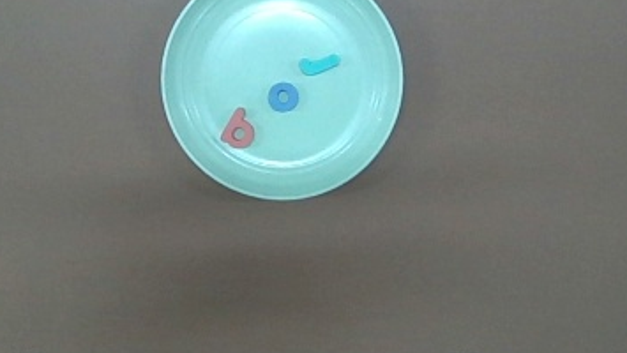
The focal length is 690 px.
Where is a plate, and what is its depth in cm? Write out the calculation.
Location: (279, 67)
Opposite edges: (161, 79), (401, 79)
Span in the image = 401 − 161 = 240 px
Physical span ≈ 19.6 cm
Depth = focal length × physical span ÷ span in the image = 690 × 19.6 ÷ 240 = 56.4 cm
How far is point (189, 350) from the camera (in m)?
0.616
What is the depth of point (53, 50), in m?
0.578
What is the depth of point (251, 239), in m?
0.603
